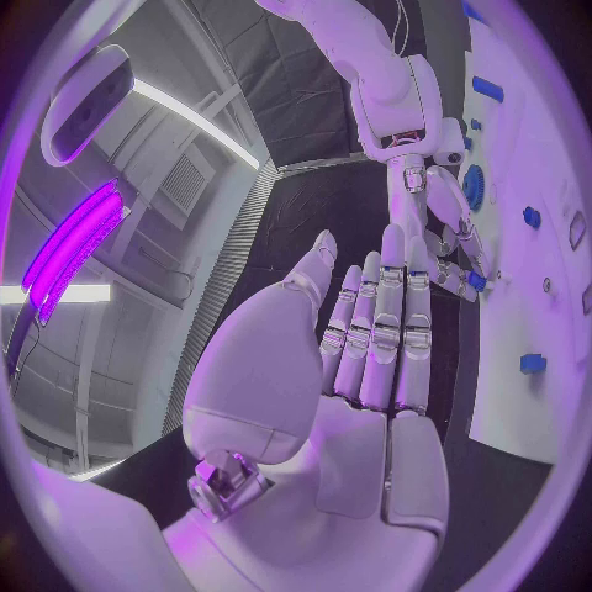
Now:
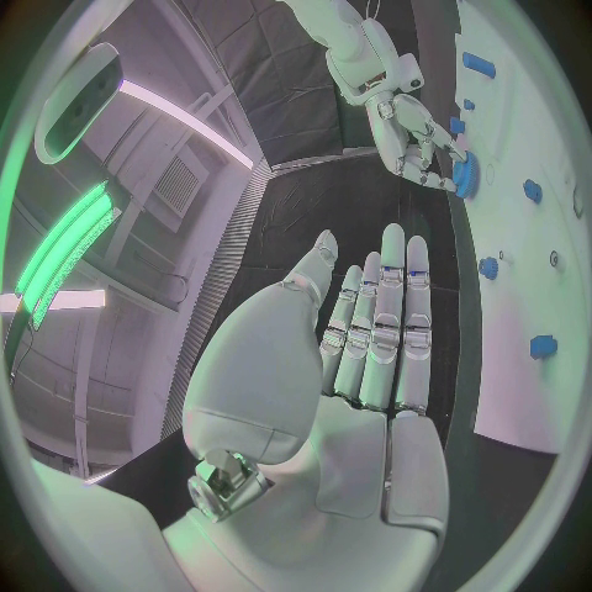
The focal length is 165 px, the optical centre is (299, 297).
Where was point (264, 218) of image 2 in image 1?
[270, 219]
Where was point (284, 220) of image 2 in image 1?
[290, 221]
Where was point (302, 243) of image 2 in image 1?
[307, 245]
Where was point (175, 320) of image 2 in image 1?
[179, 316]
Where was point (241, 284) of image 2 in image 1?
[245, 283]
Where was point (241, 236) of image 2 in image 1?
[246, 236]
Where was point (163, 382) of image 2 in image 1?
[166, 378]
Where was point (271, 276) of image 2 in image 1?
[276, 277]
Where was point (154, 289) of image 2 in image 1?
[159, 285]
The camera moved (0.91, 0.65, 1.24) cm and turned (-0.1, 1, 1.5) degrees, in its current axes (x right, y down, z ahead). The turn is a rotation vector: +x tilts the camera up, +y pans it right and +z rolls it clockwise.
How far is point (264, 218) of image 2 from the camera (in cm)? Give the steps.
Match in image 1: (270, 219)
Lens distortion: too large to triangulate
Depth by eye: about 125.7 cm
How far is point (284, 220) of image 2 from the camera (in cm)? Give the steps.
Match in image 1: (290, 221)
Lens distortion: too large to triangulate
Depth by eye: about 112.1 cm
